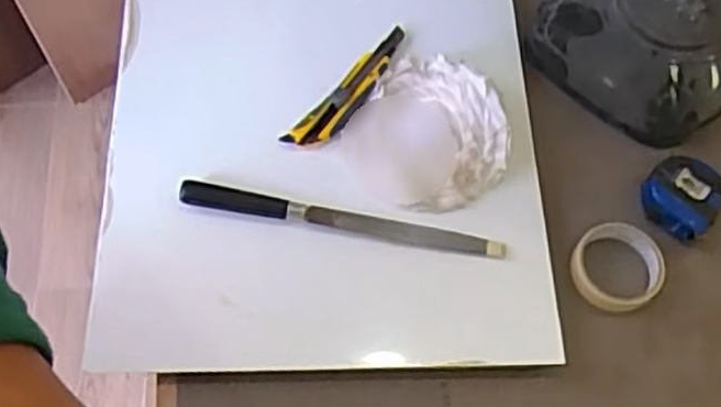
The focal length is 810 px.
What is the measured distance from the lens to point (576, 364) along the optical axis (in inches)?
30.91

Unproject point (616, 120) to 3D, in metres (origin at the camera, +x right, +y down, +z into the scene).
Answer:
(0.278, -0.090, 0.896)

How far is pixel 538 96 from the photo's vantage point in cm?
95.7

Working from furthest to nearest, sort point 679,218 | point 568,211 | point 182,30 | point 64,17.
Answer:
point 64,17, point 182,30, point 568,211, point 679,218

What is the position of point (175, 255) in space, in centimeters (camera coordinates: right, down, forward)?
(-18.3, 5.2, 79.9)

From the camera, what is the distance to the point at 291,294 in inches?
31.17

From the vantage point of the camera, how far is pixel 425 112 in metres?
0.880

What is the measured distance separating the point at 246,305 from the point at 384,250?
0.146 m

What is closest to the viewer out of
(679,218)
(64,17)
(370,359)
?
(370,359)

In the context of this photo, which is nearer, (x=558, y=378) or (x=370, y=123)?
(x=558, y=378)

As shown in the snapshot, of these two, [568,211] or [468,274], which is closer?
[468,274]

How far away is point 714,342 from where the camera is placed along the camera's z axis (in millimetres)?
797

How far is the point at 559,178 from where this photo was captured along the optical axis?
0.942 m

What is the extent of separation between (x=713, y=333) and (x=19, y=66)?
1.309 m

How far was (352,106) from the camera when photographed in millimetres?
863

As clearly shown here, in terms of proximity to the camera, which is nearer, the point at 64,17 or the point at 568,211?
the point at 568,211

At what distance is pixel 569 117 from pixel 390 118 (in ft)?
0.692

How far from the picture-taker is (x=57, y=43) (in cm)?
152.2

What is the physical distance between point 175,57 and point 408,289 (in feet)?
1.845

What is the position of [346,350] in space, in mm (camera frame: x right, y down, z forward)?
(-13, 137, 755)

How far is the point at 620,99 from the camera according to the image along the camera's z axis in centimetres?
89.8

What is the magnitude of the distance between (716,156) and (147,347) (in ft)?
2.036

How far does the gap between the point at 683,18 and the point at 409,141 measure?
340mm
